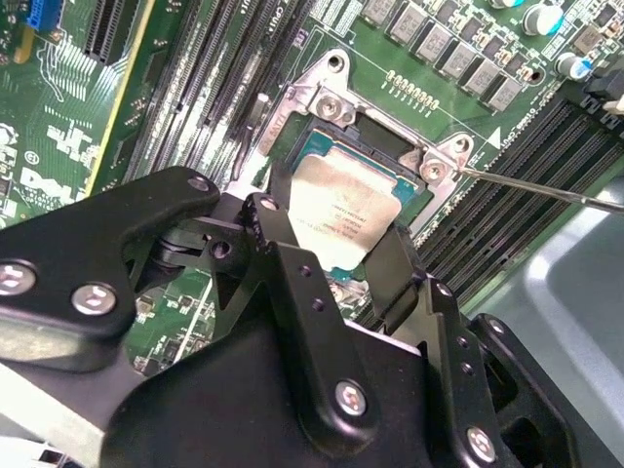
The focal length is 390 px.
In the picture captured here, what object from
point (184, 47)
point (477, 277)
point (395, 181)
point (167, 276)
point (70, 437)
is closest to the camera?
point (70, 437)

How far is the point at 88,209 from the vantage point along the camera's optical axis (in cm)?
7.7

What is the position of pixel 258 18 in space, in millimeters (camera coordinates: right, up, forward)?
(-17, 69, 123)

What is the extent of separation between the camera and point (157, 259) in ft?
0.333

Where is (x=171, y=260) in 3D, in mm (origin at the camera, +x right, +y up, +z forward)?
(-37, -8, 103)

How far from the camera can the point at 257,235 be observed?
10.0cm

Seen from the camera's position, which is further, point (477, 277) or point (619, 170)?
point (477, 277)

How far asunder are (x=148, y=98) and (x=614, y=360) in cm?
18.0

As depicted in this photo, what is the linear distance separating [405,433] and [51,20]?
152 millimetres

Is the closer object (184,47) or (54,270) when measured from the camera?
(54,270)

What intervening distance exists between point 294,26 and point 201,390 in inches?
4.43

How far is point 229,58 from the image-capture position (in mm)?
128

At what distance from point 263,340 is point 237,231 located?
1.59 inches

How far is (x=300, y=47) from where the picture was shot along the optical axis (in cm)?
12.8

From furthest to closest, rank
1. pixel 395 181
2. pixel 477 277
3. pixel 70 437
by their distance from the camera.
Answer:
pixel 477 277
pixel 395 181
pixel 70 437

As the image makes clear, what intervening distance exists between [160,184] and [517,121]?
0.126m

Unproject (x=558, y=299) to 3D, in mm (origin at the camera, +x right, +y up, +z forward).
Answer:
(102, -28, 157)

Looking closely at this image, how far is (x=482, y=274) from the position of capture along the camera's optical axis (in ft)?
0.580

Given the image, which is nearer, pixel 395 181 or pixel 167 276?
pixel 167 276

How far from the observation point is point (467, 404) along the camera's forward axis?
0.246ft

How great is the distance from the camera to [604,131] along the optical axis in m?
0.139

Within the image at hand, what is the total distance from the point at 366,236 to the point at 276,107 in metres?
0.061

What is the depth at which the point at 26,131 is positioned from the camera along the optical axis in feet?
0.467
